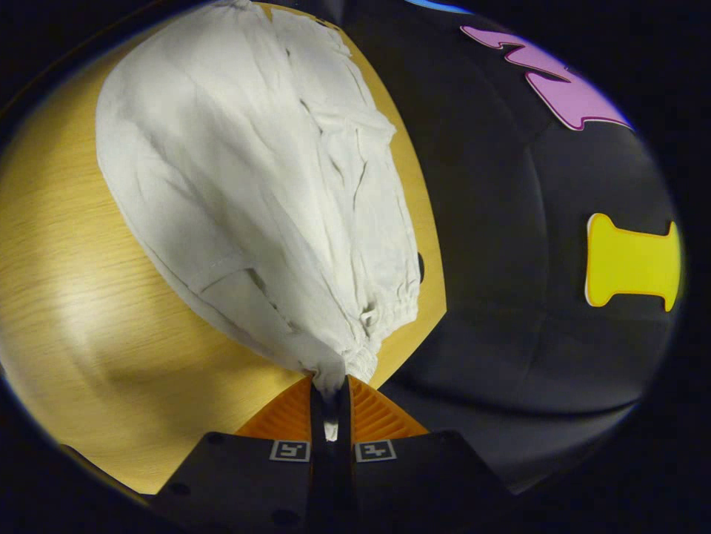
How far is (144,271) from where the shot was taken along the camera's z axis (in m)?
0.10

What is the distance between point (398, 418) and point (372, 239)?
8.36 inches

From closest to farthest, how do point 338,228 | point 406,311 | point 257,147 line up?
point 257,147
point 338,228
point 406,311

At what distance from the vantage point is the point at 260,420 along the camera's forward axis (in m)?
0.07

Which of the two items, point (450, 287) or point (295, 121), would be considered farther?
point (450, 287)

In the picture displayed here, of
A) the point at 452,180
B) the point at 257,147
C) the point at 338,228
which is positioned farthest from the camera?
the point at 452,180

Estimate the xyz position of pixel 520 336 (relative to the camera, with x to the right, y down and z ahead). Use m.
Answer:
(0.394, 0.176, 0.437)

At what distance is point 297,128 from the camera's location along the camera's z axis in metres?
0.17

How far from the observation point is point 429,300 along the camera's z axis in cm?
46.9

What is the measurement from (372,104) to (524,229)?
1.255 ft

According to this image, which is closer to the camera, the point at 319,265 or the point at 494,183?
the point at 319,265

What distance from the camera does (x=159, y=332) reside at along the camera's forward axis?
102 millimetres

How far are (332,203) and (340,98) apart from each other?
20.5 centimetres

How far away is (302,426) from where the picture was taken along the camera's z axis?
7.2 cm

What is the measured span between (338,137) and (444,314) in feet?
1.75

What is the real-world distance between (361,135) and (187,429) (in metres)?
0.40

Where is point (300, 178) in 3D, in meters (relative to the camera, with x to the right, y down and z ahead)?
(-0.042, -0.080, 0.173)

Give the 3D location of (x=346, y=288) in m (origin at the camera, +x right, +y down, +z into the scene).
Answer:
(-0.007, 0.022, 0.213)

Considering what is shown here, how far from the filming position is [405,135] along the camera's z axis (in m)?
0.44

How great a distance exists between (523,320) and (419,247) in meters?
0.32

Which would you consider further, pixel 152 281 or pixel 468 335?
pixel 468 335

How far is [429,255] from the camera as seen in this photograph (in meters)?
0.47

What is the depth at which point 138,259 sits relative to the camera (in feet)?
0.31
